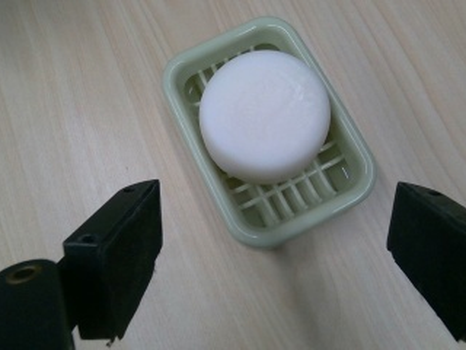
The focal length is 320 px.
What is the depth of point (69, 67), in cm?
22.5
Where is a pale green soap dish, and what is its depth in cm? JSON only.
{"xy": [268, 212], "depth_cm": 17.6}
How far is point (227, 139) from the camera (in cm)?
15.0
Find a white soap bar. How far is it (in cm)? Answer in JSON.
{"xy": [264, 105], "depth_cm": 15.1}
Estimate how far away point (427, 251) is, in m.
0.079
